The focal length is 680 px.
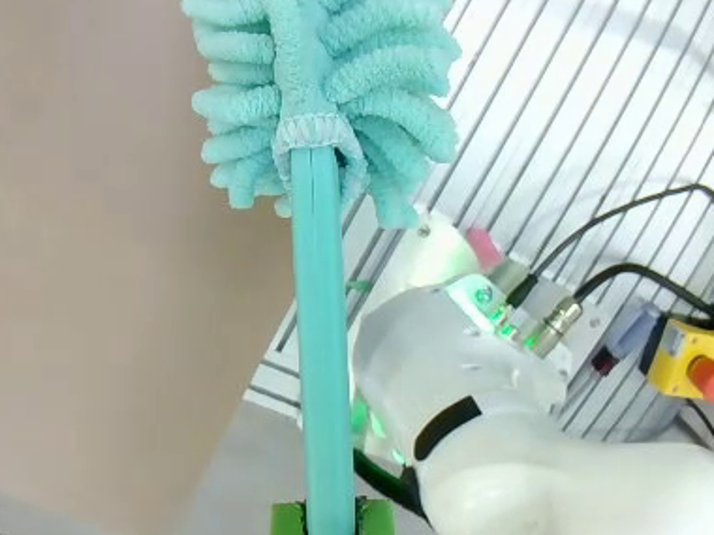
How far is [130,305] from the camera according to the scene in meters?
0.439

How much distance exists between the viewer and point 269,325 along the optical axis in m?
0.464

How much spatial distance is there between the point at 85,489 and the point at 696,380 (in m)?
0.583

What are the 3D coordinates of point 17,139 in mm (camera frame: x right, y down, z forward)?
(-210, -85, 388)

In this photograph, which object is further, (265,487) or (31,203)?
(265,487)

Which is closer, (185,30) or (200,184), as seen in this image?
(185,30)

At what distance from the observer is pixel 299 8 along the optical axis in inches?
4.91

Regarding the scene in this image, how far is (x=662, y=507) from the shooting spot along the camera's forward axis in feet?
1.008

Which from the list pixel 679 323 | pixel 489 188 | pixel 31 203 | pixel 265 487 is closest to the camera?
pixel 31 203

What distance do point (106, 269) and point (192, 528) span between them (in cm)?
131.8

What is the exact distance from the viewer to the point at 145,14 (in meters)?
0.379

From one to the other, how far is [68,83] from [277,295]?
0.640ft

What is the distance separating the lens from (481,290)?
1.987 feet

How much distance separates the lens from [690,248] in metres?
0.662

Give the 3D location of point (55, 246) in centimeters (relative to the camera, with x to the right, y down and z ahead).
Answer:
(-19.5, -1.7, 41.6)

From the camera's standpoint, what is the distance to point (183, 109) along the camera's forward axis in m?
0.403

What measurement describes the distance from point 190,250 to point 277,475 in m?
1.224

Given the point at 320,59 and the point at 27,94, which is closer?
the point at 320,59

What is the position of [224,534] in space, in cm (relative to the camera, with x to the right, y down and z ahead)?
(-32.3, 66.0, 158.0)

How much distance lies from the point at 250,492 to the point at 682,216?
1.229 meters

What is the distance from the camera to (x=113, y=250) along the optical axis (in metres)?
0.425

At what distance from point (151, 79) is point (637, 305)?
51.8 cm

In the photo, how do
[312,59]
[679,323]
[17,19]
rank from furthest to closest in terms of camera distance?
1. [679,323]
2. [17,19]
3. [312,59]
